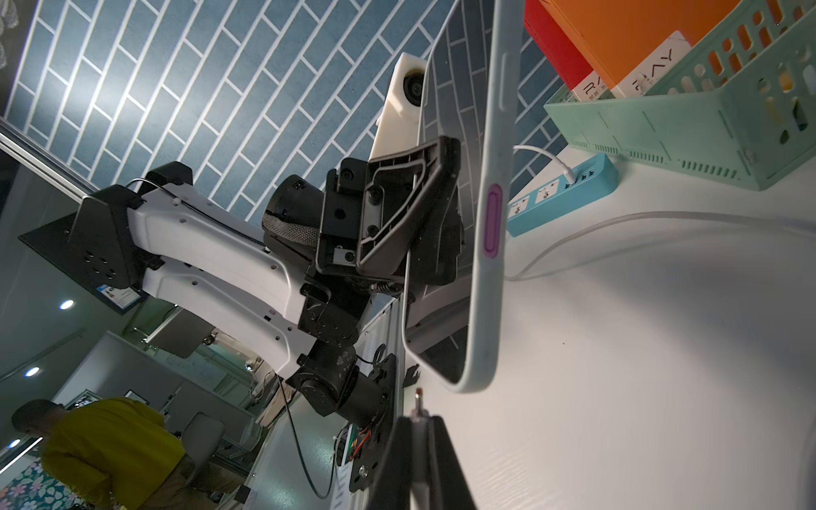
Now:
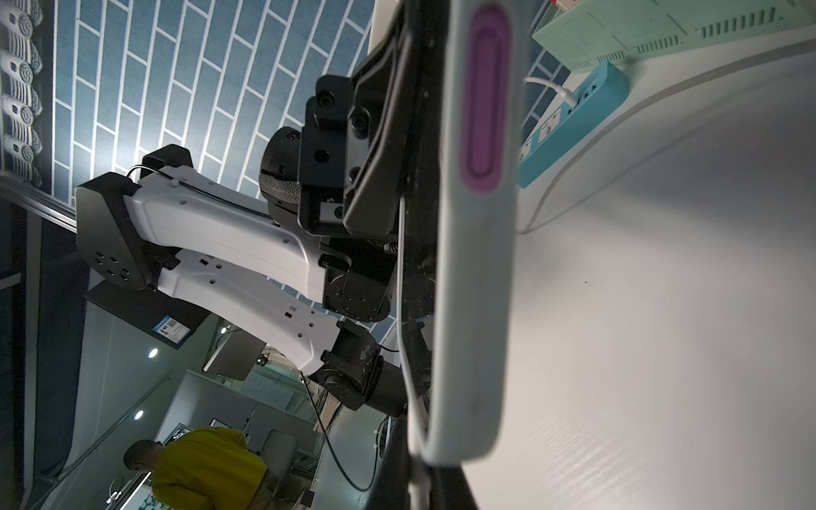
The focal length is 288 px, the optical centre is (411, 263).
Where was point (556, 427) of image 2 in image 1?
[526, 466]
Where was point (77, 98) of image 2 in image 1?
[65, 25]
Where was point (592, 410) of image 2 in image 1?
[559, 457]
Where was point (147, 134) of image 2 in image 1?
[141, 83]
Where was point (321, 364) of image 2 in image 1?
[298, 367]
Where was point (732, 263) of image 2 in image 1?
[682, 362]
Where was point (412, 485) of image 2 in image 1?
moved
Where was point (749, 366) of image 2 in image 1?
[684, 446]
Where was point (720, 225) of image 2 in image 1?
[677, 328]
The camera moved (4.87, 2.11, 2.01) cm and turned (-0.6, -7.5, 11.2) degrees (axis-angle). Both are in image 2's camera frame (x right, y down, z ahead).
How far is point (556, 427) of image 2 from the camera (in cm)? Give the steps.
In image 1: (526, 466)
Lens distortion: small, but non-square pixels can throw off triangulation
Depth by eye: about 19.1 cm
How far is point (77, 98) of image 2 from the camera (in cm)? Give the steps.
In image 1: (65, 25)
Lens distortion: small, but non-square pixels can throw off triangulation
Depth by eye: about 55.5 cm
